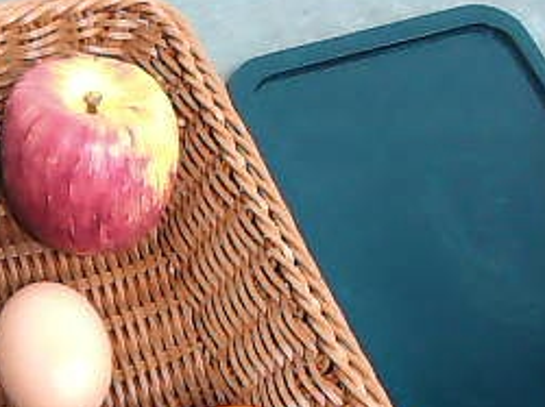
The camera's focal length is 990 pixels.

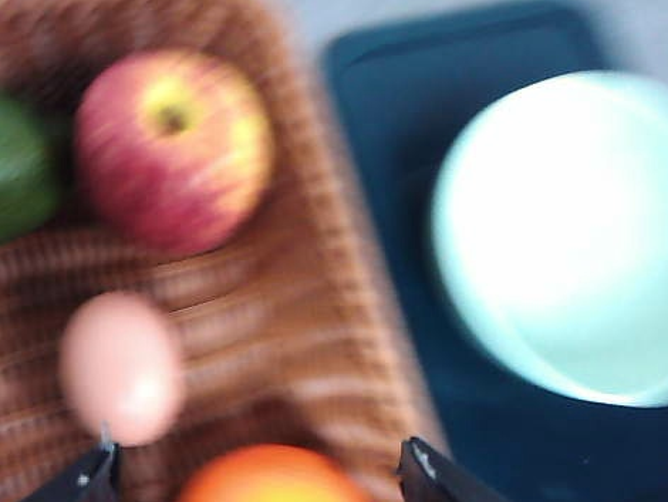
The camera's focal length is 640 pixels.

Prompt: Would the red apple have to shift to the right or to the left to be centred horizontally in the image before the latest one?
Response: right

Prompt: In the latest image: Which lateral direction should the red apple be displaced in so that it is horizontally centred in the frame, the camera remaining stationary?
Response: right

